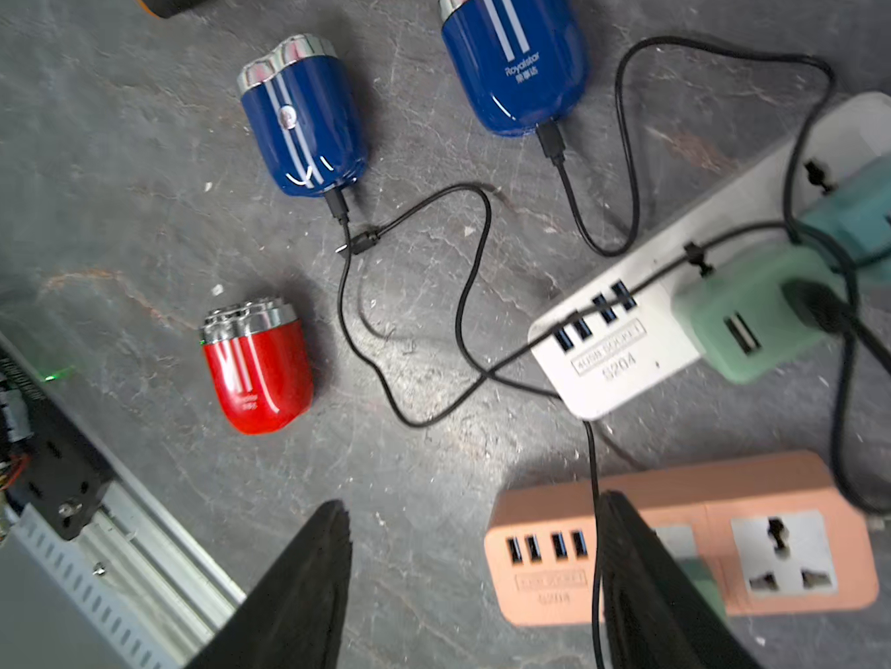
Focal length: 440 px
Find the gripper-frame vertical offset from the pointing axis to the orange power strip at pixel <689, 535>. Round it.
Down by 9 cm.
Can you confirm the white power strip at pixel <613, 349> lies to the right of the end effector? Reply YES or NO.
YES.
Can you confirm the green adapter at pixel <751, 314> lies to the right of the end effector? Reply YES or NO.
YES.
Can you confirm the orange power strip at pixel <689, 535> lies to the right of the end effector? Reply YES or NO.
YES.
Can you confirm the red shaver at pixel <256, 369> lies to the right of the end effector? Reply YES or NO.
NO.
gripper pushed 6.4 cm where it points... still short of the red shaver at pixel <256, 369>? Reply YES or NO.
YES.
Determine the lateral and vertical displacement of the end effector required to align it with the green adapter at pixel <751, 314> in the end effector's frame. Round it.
Right by 8 cm, up by 2 cm.
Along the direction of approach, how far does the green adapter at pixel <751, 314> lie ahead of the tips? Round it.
Approximately 6 cm.
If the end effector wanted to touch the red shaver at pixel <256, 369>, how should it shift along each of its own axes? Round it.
Left by 12 cm, down by 6 cm, forward by 13 cm.
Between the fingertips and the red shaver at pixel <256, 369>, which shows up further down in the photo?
The fingertips.
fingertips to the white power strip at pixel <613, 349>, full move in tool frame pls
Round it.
Right by 6 cm, down by 2 cm, forward by 10 cm.
